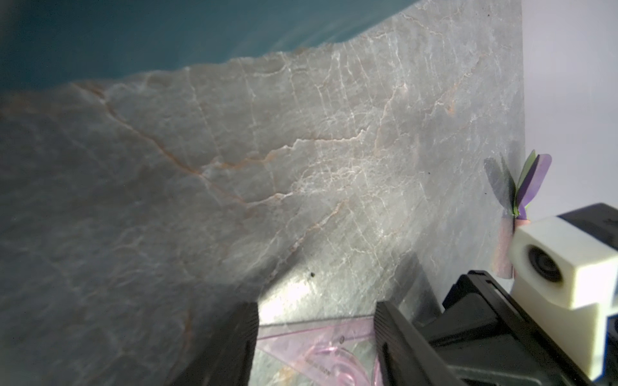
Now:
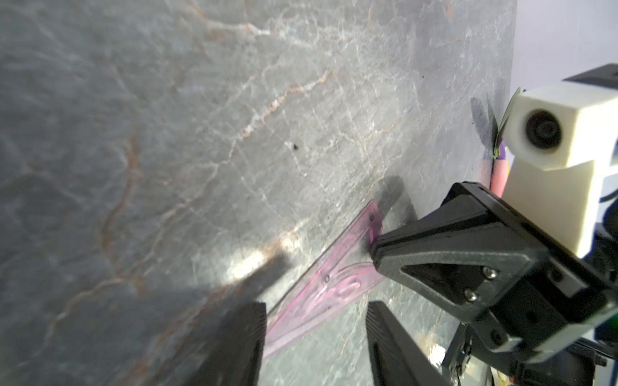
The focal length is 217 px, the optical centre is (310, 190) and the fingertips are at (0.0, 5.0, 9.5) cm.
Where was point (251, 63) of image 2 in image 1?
[278, 221]
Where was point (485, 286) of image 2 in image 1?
out of view
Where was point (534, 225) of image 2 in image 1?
[545, 334]
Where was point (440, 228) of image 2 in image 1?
[451, 336]
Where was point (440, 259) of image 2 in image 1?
[453, 373]
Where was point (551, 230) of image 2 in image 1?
[562, 345]
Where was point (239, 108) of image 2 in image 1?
[267, 259]
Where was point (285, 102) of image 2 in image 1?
[304, 240]
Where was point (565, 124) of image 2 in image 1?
[565, 273]
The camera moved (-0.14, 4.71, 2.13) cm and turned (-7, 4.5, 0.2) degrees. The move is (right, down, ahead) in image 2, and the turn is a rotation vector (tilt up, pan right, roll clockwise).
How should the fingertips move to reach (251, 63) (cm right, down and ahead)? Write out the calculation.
Match in image 1: (278, 221)
Lens distortion: small
Corrected for the turn = (278, 221) rotated by (7, -4.5, -0.2) degrees = (261, 195)
Parallax in y = 195 - 63 = 132 px
Pixels from centre = 195 - 190 = 5 px
Depth = (focal length · move down - pixels from centre · move ahead) / parallax = (217 · 4.71 - 5 · 2.13) / 132 = (1022.07 - 10.65) / 132 = 1011.42 / 132 = 7.7 cm
Right of the camera ≈ -2.1 cm
Down from the camera ≈ -4.2 cm
Offset = (right, down, depth) - fingertips = (-2.1, -4.2, 7.7) - (0.0, 5.0, 9.5) = (-2.1, -9.2, -1.8) cm
Between the fingers? no
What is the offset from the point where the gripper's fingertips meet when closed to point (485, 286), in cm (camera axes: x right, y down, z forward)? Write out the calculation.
Match in image 1: out of view, so can't triangulate
Depth ≈ 12.0 cm
Right of the camera ≈ 9.7 cm
Down from the camera ≈ 5.0 cm
Offset = (right, down, depth) - fingertips = (9.7, 5.0, 12.0) - (0.0, 5.0, 9.5) = (9.7, 0.0, 2.5) cm
Between the fingers? no
